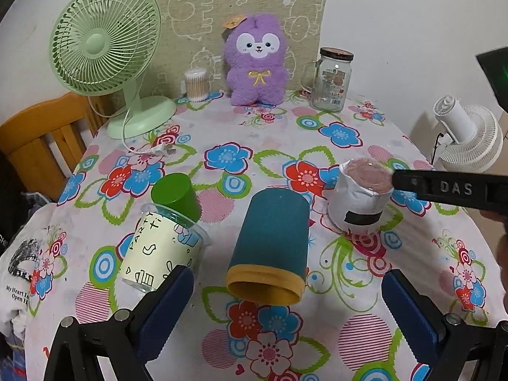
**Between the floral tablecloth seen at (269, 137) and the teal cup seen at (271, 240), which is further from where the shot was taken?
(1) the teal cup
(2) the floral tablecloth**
2

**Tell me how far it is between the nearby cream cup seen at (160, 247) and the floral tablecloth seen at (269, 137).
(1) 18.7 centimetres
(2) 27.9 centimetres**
2

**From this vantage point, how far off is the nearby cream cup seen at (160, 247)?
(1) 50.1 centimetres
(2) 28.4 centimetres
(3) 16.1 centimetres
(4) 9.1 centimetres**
3

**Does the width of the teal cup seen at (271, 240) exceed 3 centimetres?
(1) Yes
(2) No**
1

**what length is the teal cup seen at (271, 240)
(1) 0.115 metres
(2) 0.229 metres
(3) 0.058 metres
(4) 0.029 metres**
1

